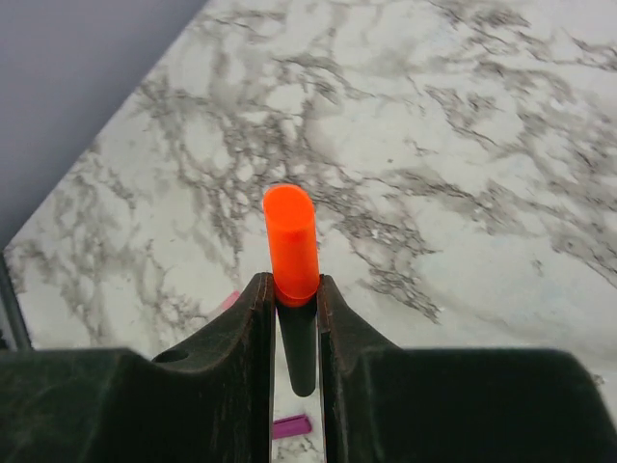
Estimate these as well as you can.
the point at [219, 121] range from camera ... 0.473 meters.
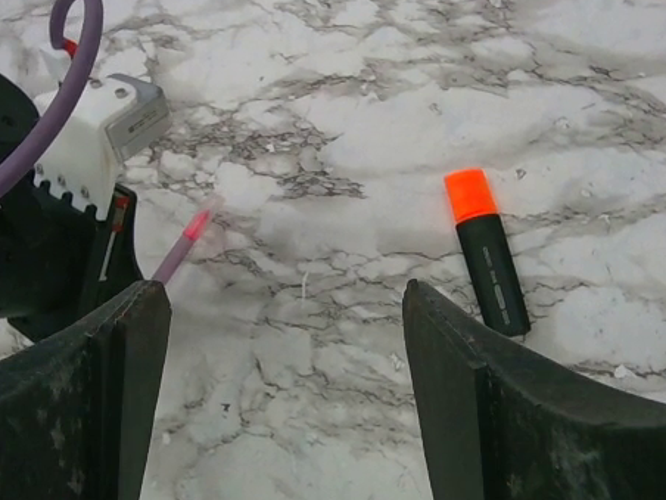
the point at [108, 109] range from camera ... 0.283 meters.
